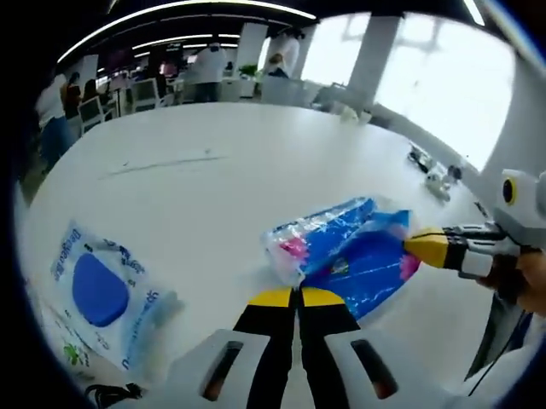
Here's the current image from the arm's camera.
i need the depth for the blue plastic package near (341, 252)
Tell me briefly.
It's about 13.8cm away.
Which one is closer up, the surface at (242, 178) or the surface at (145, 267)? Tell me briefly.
The surface at (145, 267), it seems.
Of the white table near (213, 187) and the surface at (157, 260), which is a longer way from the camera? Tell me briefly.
The white table near (213, 187), I'd say.
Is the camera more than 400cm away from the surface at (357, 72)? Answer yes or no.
no
